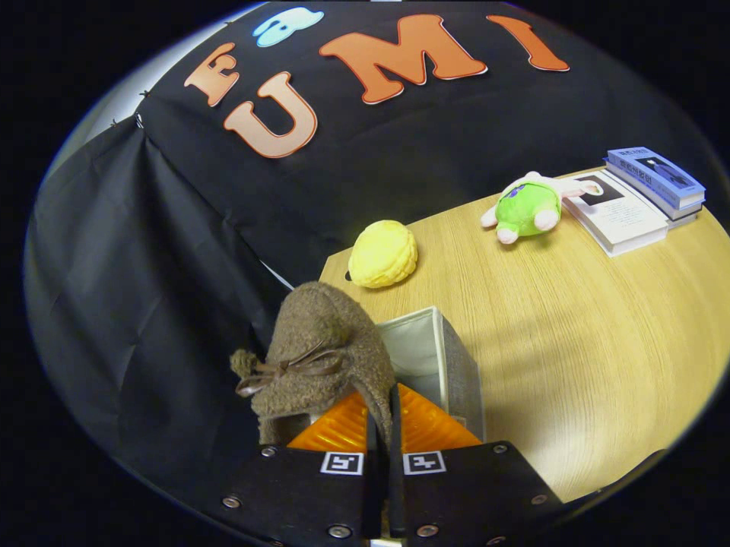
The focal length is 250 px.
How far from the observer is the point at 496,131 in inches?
19.52

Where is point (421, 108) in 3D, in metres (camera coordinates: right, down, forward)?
(0.134, -0.498, 0.501)

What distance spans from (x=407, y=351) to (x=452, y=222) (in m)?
0.449

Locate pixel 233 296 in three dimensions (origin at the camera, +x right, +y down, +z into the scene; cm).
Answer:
(-48.2, 9.1, 82.2)

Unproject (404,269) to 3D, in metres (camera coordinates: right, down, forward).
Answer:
(0.080, -0.010, 0.504)

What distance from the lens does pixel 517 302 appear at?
341 mm

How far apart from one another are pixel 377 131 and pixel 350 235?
421 mm

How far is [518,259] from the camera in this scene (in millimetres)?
394

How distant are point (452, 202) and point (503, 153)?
240 millimetres

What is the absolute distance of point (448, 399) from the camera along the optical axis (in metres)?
0.155

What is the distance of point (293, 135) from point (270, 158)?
0.400ft

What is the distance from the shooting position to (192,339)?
0.655m

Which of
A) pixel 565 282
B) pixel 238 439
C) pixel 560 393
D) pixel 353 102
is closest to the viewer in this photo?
pixel 560 393

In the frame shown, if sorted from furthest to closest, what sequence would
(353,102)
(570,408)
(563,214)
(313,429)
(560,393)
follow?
(353,102) > (563,214) > (560,393) > (570,408) > (313,429)

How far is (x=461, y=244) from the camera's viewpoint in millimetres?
518

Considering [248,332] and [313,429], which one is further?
[248,332]

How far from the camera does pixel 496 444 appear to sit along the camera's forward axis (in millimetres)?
58

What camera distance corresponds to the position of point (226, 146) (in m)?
0.656

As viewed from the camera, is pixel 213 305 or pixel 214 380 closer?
pixel 214 380

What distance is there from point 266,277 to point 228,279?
0.554 ft

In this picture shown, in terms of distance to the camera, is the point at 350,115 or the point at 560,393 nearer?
the point at 560,393

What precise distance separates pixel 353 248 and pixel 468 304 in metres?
0.279

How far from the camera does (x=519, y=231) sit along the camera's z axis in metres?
0.382
